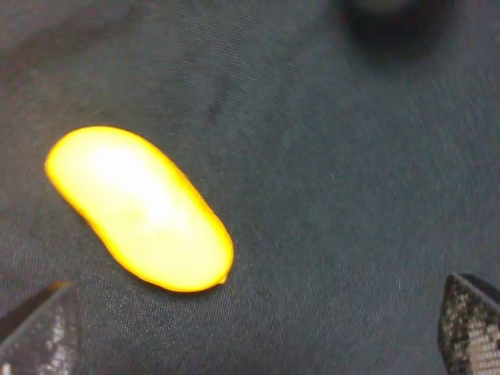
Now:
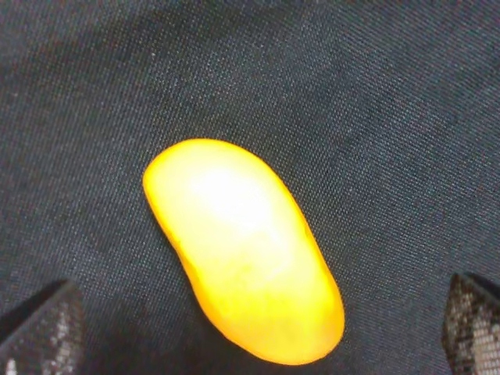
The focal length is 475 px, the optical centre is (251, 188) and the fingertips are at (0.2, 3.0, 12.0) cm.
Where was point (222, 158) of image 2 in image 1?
[103, 138]
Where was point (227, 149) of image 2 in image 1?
[107, 131]
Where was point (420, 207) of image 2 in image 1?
[285, 154]
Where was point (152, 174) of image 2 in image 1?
[51, 162]
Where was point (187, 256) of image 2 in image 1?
[95, 221]
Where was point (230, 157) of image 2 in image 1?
[109, 136]
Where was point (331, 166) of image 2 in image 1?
[204, 134]
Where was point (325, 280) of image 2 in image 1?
[205, 215]
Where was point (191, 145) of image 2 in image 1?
[78, 133]
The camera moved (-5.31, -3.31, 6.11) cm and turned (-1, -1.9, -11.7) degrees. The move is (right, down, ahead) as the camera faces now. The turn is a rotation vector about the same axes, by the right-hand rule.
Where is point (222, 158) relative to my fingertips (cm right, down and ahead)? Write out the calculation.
Same point in image 1: (103, 138)
Lens distortion: small
With the camera's turn undone = (103, 138) rotated by (1, 1.9, 11.7) degrees = (134, 103)
Shift in x = 134 − 222 = -88 px
Pixels from centre = 134 − 251 = -117 px
Depth = (focal length × move right − pixels from centre × move ahead) ÷ shift = (475 × (-5.31) − (-117) × 6.11) ÷ (-88) = (-2522.25 − (-714.87)) ÷ (-88) = -1807.38 ÷ (-88) = 20.5 cm
Right of the camera = (x − centre x) × depth ÷ focal length = (222 − 251) × 20.5 ÷ 475 = -1.3 cm
Down from the camera = (y − centre y) × depth ÷ focal length = (158 − 188) × 20.5 ÷ 475 = -1.3 cm
Offset = (right, down, depth) − fingertips = (-1.3, -1.3, 20.5) − (0.2, 3.0, 12.0) = (-1.5, -4.3, 8.5) cm
Between the fingers? no
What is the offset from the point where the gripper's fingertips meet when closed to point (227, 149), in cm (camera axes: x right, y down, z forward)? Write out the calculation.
Same point in image 1: (107, 131)
Lens distortion: small
With the camera's turn undone = (107, 131) rotated by (1, 1.9, 11.7) degrees = (139, 97)
Shift in x = 139 − 227 = -88 px
Pixels from centre = 139 − 251 = -112 px
Depth = (focal length × move right − pixels from centre × move ahead) ÷ shift = (475 × (-5.31) − (-112) × 6.11) ÷ (-88) = (-2522.25 − (-684.32)) ÷ (-88) = -1837.93 ÷ (-88) = 20.9 cm
Right of the camera = (x − centre x) × depth ÷ focal length = (227 − 251) × 20.9 ÷ 475 = -1.1 cm
Down from the camera = (y − centre y) × depth ÷ focal length = (149 − 188) × 20.9 ÷ 475 = -1.7 cm
Offset = (right, down, depth) − fingertips = (-1.1, -1.7, 20.9) − (0.2, 3.0, 12.0) = (-1.3, -4.7, 8.9) cm
Between the fingers? no
